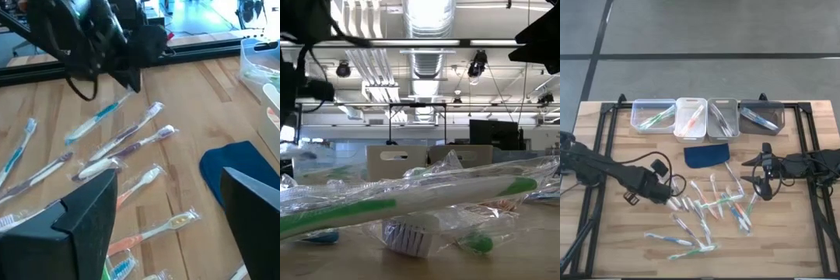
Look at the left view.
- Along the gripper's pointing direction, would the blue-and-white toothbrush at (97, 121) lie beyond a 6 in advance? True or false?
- True.
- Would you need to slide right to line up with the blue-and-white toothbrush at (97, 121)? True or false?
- False.
